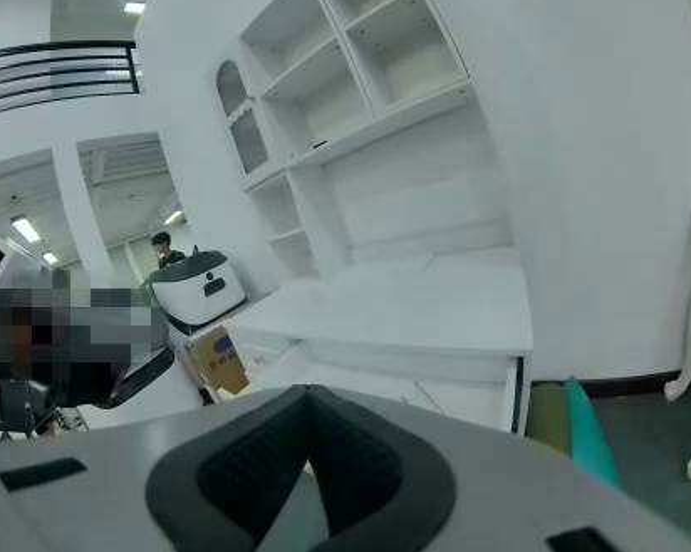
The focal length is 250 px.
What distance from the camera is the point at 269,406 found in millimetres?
90

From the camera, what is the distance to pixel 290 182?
3.080 ft

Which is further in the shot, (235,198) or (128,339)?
(235,198)

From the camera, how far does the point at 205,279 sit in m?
1.410

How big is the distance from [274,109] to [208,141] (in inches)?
35.38

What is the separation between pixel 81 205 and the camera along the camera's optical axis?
1296mm

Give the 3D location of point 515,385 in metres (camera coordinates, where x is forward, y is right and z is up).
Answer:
(0.389, 0.296, -0.188)

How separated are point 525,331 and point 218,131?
181.7 centimetres

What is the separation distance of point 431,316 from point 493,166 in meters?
0.591

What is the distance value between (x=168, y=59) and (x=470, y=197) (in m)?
2.445

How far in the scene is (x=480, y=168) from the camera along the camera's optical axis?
0.804m

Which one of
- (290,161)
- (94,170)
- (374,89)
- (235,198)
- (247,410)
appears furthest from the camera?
(94,170)

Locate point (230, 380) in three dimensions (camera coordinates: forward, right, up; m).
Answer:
(1.198, -0.589, -0.558)

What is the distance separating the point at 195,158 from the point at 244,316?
144.2cm

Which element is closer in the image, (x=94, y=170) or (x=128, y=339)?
(x=128, y=339)

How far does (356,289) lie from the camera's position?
0.896 meters

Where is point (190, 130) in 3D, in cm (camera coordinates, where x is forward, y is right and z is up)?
(151.3, -115.2, 111.1)

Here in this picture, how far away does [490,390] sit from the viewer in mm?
478

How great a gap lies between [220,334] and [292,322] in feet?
2.067

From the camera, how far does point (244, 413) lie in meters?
0.081

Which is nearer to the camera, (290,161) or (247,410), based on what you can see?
(247,410)

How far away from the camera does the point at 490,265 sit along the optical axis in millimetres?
731

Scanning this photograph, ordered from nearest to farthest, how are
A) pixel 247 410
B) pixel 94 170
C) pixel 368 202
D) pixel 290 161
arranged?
pixel 247 410, pixel 290 161, pixel 368 202, pixel 94 170
